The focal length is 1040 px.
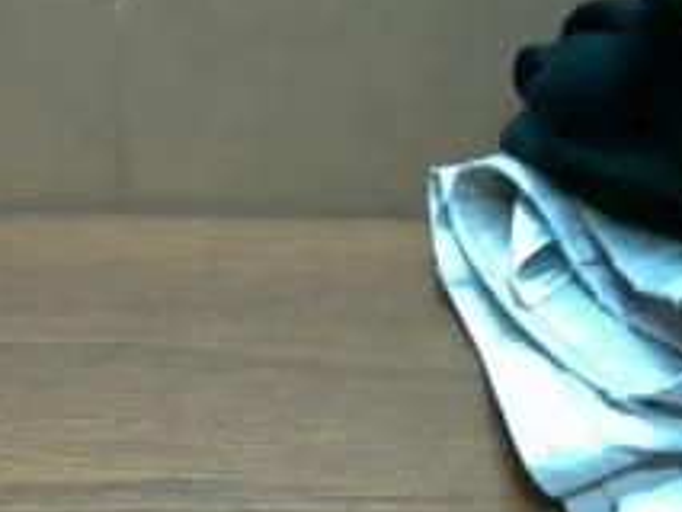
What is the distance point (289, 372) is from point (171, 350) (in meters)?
0.06

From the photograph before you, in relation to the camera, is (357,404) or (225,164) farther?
(225,164)

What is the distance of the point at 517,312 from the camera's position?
470 mm

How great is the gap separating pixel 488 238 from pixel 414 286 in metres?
0.06

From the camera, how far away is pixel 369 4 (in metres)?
0.59

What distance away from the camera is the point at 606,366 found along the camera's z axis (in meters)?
0.41

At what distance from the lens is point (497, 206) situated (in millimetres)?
523

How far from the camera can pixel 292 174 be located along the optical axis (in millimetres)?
635

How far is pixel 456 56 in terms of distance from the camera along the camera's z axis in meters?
0.61

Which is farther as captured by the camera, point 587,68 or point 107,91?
point 107,91

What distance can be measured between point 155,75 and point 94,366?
0.654ft

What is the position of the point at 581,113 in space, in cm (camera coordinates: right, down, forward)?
(9.3, -5.8, 44.6)

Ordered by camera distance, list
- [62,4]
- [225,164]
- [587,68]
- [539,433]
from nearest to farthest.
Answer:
[539,433] → [587,68] → [62,4] → [225,164]

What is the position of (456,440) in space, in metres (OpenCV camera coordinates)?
(0.044, 0.075, 0.443)

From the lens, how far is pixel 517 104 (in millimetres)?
621

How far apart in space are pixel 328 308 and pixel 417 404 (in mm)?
92

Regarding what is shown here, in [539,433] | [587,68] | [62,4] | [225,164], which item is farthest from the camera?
[225,164]

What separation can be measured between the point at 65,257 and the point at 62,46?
4.86 inches

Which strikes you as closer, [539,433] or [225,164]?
[539,433]

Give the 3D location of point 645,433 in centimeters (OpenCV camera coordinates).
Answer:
(9.8, 5.9, 37.2)

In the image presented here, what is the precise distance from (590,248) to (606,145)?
1.79 inches

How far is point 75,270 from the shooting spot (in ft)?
1.84

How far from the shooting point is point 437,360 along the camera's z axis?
1.630 feet
